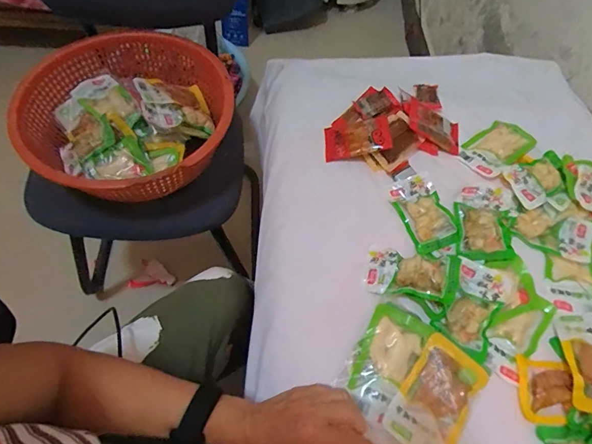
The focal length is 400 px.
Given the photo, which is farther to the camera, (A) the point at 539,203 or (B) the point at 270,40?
(B) the point at 270,40

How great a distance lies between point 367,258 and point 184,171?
12.45 inches

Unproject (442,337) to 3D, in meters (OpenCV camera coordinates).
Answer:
(0.185, 0.146, 0.503)

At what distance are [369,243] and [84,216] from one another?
479mm

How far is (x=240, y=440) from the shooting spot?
15.42 inches

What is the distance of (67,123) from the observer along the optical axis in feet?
2.400

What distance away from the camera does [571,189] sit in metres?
0.657

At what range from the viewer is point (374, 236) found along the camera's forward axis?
59.2 centimetres

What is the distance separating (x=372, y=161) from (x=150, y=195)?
37.6cm

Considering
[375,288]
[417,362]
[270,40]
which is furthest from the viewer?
[270,40]

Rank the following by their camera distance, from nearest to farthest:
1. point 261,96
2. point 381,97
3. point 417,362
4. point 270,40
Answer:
point 417,362 → point 381,97 → point 261,96 → point 270,40

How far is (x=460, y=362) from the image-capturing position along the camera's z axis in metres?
0.493

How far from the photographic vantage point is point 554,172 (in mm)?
653

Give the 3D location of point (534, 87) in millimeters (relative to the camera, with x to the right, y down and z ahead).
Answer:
(469, -264, 796)

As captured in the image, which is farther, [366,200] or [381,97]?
[381,97]

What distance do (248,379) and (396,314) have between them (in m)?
0.216

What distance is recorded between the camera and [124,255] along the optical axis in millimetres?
1089

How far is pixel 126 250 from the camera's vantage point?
3.567 feet

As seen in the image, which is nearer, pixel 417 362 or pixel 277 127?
pixel 417 362

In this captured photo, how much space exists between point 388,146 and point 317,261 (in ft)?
0.750

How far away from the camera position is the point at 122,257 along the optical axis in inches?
42.92

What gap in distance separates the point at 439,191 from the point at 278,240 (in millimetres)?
270

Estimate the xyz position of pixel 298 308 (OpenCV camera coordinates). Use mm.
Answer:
(3, 123, 562)
